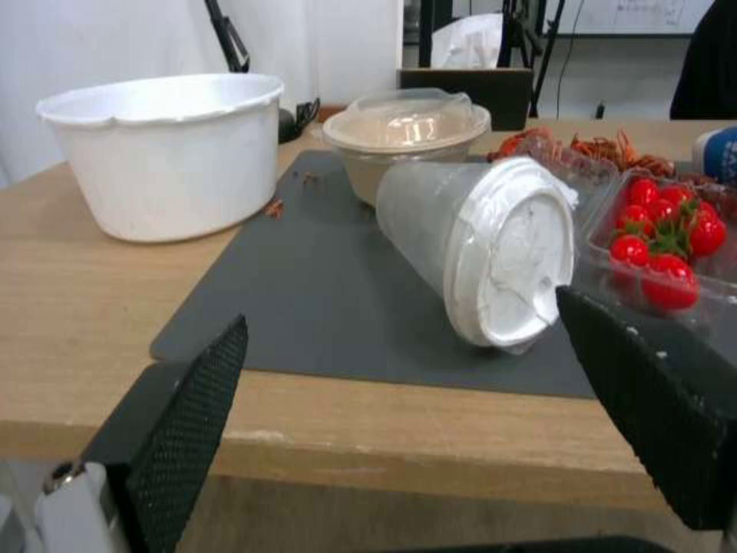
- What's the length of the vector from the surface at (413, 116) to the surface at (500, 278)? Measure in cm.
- The surface at (500, 278) lies at a distance from the surface at (413, 116) of about 20 cm.
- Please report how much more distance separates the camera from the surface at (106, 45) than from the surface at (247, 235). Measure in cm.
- The front-to-back separation from the surface at (247, 235) back to the surface at (106, 45) is 37 cm.
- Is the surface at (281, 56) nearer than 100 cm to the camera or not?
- Yes
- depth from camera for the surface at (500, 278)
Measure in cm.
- From the viewpoint of this photo, the surface at (500, 278) is 20 cm away.
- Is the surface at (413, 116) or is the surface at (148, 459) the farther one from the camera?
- Given the surface at (413, 116) and the surface at (148, 459), the farther one from the lens is the surface at (413, 116).
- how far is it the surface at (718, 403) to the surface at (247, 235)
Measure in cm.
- A straight line from the surface at (718, 403) to the surface at (247, 235) would be 36 cm long.
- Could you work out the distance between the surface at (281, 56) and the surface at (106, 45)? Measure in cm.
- The real-world distance between the surface at (281, 56) and the surface at (106, 45) is approximately 36 cm.
